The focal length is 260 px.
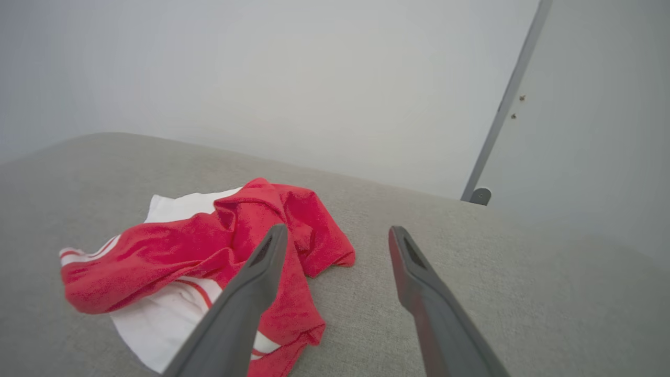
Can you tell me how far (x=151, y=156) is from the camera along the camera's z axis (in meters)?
0.446

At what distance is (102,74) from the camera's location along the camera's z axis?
0.681 metres

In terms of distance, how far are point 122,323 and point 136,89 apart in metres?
0.740

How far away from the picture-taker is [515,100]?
1.656 ft

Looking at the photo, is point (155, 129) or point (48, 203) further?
point (155, 129)

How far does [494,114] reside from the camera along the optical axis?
0.488 meters

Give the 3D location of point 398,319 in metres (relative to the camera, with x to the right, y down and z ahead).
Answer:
(0.057, 0.115, 0.224)

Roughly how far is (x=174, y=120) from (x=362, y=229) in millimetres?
660

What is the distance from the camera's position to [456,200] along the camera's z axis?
0.378m

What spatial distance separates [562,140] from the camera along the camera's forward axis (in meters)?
0.518

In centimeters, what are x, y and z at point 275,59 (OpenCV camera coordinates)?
(-12.2, -26.8, 54.3)

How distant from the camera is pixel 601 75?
0.446 meters

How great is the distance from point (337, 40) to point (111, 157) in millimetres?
457

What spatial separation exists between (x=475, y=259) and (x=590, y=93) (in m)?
0.450

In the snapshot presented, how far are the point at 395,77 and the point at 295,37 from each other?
0.696 feet

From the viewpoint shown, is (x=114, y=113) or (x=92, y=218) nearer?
(x=92, y=218)

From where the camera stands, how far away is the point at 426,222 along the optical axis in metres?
0.334

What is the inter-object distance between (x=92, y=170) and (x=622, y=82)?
92.3cm

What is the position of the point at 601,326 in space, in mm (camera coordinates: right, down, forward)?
(247, 128, 225)

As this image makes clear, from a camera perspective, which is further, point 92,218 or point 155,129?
point 155,129

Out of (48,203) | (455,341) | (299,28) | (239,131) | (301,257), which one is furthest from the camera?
(239,131)

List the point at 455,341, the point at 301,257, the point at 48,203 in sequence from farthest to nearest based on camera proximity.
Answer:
the point at 48,203
the point at 301,257
the point at 455,341

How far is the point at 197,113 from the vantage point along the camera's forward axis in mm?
671
